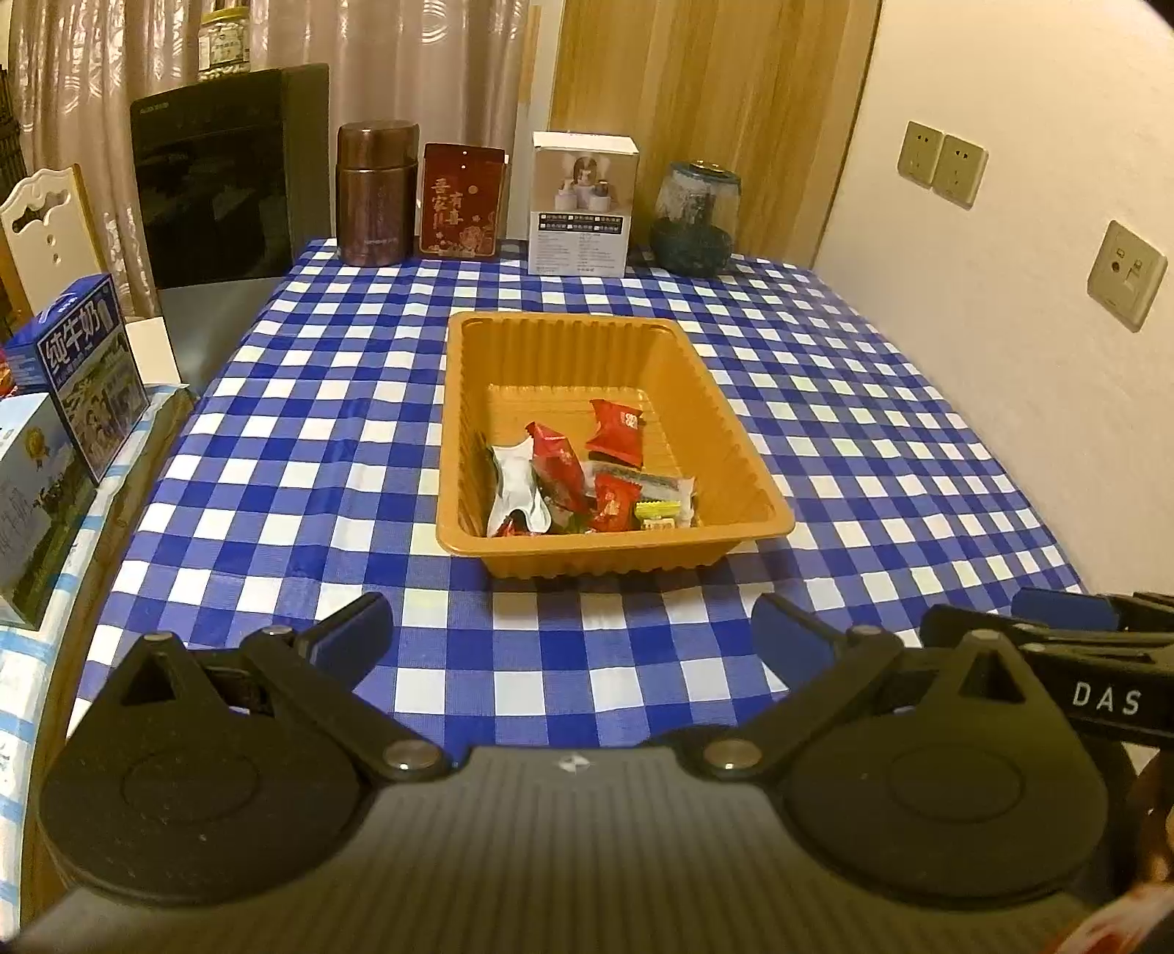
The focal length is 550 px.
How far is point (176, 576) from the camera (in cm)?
29.1
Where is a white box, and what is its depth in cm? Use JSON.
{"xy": [580, 230], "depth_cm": 67.1}
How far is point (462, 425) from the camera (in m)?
0.363
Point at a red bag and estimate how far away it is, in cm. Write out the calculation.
Position in the image: (556, 465)
Opposite edges: (538, 423), (577, 512)
Apparent size = √((577 − 538)² + (512 − 423)²) = 97 px
Actual size ≈ 6.9 cm
Depth = focal length × actual size / apparent size = 550 × 6.9 / 97 = 39.1 cm
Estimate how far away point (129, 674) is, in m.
0.063
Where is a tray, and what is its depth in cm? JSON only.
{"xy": [515, 369], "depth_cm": 49.4}
